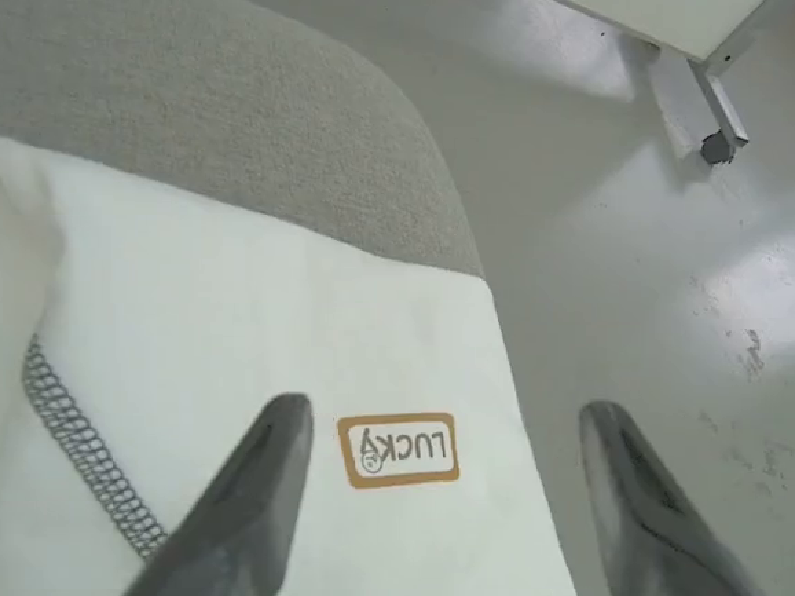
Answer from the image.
Depth to the brown-bordered LUCKY label at [399, 445], please.
Answer:
19.6 cm.
Let's figure out how wide the brown-bordered LUCKY label at [399, 445] is.
Answer:
2.0 cm.
